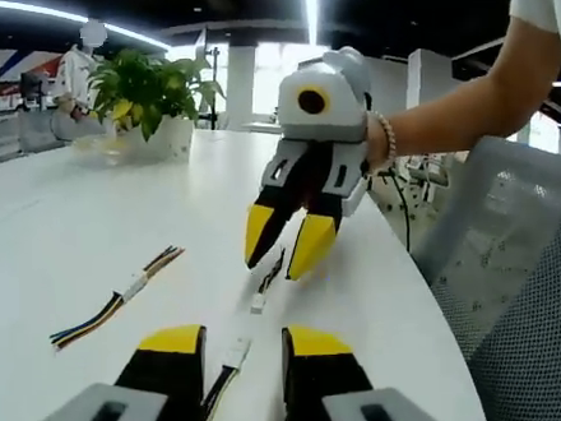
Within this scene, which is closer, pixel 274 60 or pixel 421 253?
pixel 421 253

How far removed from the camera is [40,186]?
14.98 inches

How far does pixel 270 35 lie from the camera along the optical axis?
4367 mm

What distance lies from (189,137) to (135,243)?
18.98 inches

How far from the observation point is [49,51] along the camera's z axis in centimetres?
337.6

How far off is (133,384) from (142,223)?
10.75 inches

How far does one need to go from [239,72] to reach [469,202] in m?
5.17

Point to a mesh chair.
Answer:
(557,318)

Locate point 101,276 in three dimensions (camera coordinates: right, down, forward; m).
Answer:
(-0.153, 0.059, 0.191)

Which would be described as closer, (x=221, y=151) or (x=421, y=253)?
(x=421, y=253)

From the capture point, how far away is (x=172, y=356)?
0.08 metres

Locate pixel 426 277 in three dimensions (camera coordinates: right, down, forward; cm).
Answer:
(16.8, 7.6, 26.8)

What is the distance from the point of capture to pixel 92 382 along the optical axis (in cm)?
9.9

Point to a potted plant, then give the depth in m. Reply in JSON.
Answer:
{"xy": [149, 96], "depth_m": 0.570}

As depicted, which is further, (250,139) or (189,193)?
(250,139)

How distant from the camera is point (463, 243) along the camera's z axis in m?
0.24

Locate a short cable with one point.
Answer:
(226, 368)

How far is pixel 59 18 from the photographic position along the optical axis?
2.51 meters

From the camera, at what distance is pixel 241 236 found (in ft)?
0.99

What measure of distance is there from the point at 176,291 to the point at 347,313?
13.5 centimetres
